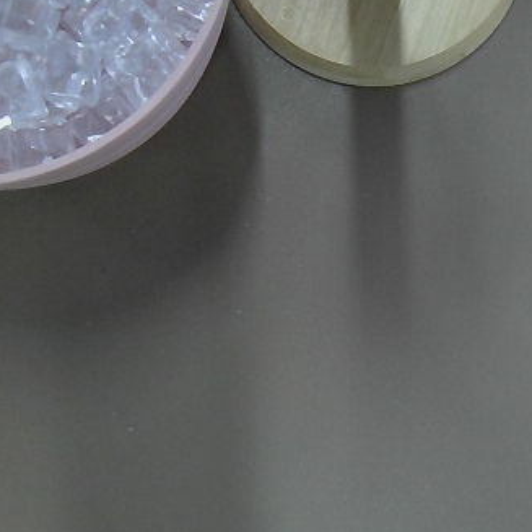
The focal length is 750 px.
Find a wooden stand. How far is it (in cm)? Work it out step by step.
Position in the image: (361, 13)
Edge pixels: (243, 13), (505, 13)
Apparent span = 505 - 243 = 262 px
Real span ≈ 12.8 cm
Depth = focal length * real span / apparent span = 750 * 12.8 / 262 = 36.6 cm
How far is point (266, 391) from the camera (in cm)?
36.5
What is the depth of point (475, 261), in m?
0.371
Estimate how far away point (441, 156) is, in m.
0.371
